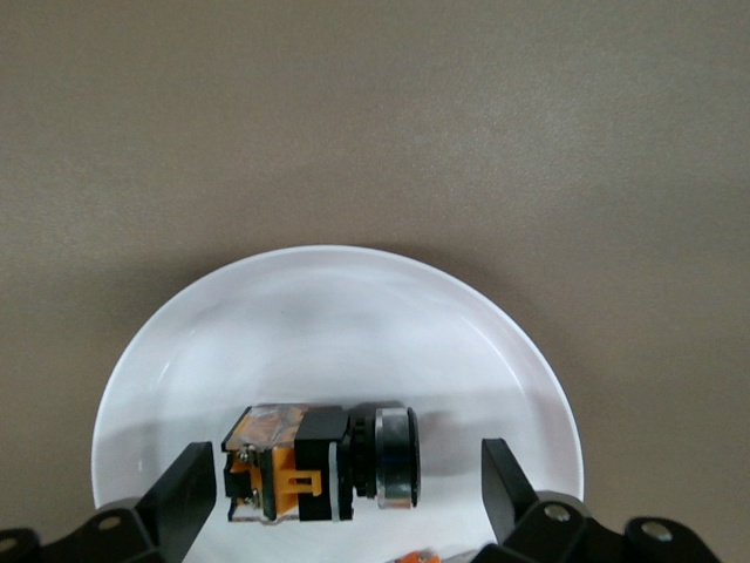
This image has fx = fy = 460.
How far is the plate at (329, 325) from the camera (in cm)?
16.9
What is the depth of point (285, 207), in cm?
17.5
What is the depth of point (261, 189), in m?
0.175
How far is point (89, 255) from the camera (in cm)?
18.2
